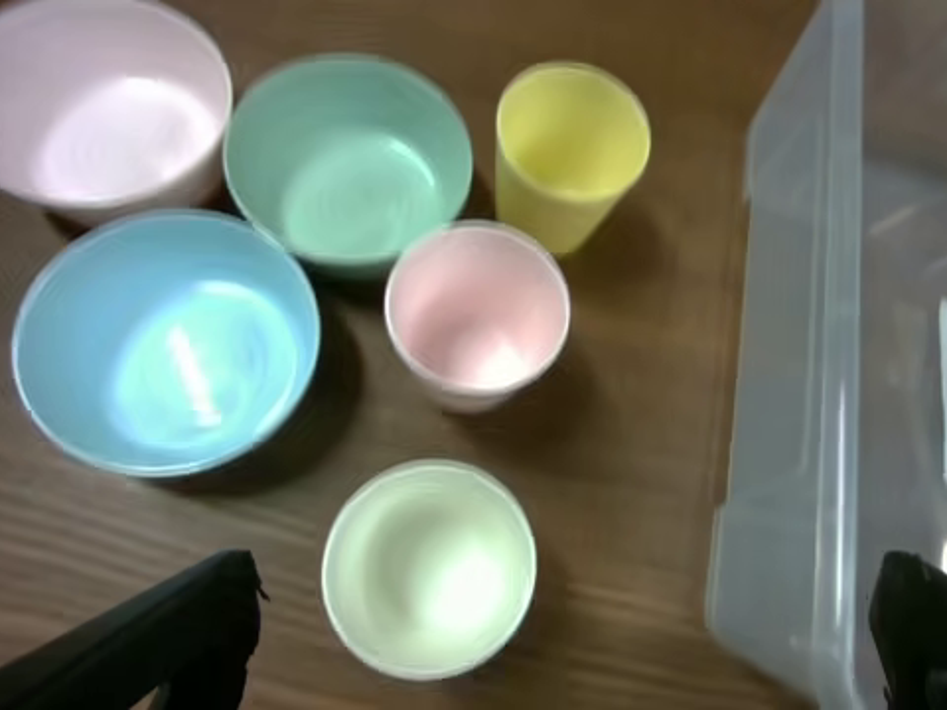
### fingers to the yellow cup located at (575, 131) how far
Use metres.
0.304

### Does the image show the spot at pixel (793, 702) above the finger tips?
no

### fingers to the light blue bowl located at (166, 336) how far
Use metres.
0.297

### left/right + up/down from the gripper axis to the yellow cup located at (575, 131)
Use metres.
right 0.002, then up 0.028

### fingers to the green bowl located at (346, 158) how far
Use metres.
0.333

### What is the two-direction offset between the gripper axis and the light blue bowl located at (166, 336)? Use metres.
left 0.198, then down 0.056

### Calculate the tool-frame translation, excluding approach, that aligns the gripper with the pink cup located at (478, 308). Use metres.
left 0.048, then down 0.053

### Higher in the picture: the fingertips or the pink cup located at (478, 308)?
the pink cup located at (478, 308)

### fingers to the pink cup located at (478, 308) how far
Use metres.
0.253

